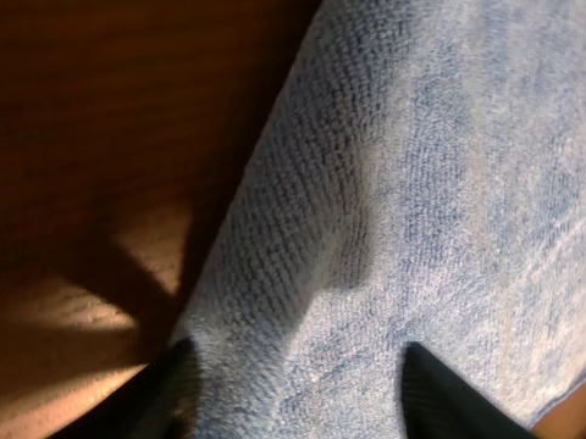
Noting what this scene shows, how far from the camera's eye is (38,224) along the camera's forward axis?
73mm

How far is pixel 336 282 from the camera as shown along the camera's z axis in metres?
0.114

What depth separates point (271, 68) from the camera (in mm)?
85

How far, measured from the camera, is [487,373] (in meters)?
0.180

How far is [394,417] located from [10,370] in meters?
0.129

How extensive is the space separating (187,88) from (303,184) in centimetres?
3.5

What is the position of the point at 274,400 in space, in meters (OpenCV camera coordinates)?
(-0.006, 0.053, 0.116)

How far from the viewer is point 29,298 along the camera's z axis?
0.076 meters

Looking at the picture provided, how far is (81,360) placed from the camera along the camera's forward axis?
0.281ft

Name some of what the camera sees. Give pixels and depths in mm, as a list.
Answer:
- cloth (475, 194): 135 mm

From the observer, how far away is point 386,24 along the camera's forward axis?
0.094m

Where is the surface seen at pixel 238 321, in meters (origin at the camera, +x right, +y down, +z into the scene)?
(-0.014, 0.026, 0.100)

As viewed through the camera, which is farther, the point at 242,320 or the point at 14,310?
the point at 242,320

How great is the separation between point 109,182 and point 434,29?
0.286ft

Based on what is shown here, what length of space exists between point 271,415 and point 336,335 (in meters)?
0.030

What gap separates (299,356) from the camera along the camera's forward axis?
116 mm

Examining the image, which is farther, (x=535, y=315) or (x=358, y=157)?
(x=535, y=315)

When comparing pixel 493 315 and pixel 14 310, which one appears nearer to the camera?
pixel 14 310
